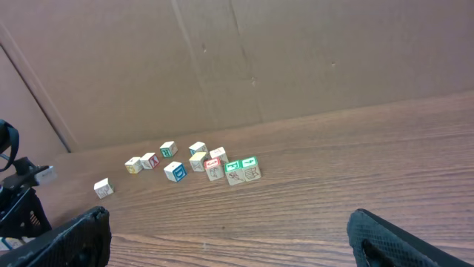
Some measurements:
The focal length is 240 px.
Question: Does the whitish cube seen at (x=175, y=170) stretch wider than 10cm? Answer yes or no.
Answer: No.

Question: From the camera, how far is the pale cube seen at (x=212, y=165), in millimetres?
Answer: That's 465mm.

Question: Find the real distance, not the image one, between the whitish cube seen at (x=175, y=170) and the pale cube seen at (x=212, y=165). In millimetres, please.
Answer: Approximately 92mm.

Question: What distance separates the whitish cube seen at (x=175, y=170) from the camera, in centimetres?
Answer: I'd say 50.3cm.

